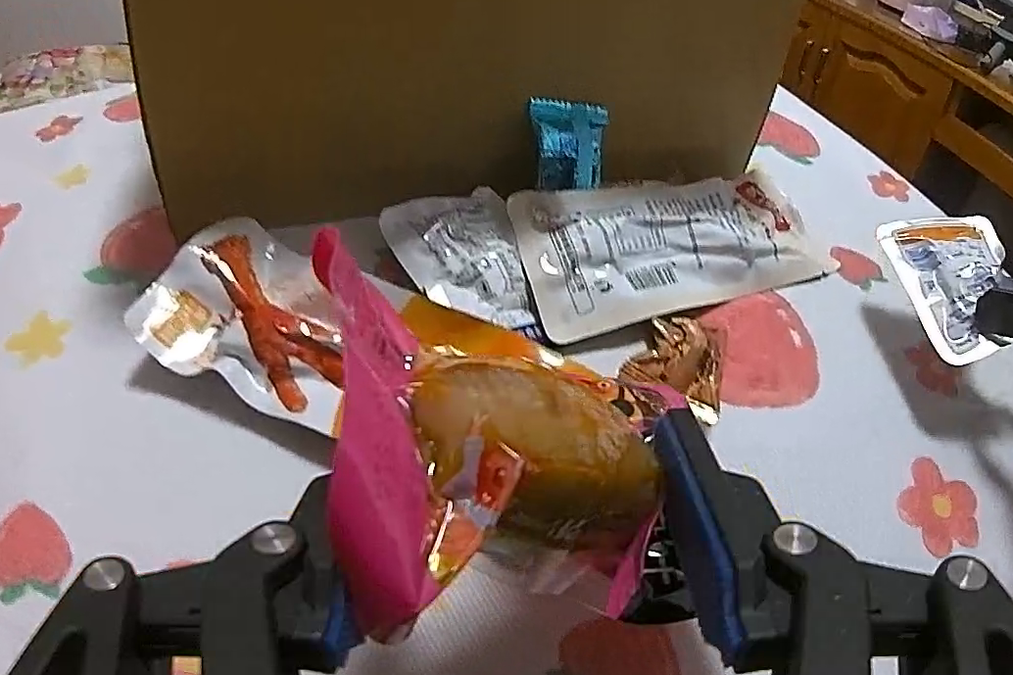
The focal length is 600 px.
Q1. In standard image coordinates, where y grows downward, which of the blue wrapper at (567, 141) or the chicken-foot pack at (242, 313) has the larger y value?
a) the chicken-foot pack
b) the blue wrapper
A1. a

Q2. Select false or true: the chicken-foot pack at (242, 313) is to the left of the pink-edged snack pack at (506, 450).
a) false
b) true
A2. b

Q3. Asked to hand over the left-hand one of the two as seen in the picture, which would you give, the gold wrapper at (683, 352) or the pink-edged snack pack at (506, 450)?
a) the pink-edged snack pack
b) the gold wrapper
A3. a

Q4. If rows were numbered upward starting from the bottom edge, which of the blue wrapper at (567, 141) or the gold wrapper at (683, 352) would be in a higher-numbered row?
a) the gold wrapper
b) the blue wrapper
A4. b

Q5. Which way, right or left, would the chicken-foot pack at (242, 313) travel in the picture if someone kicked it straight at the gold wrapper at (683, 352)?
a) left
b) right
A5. b

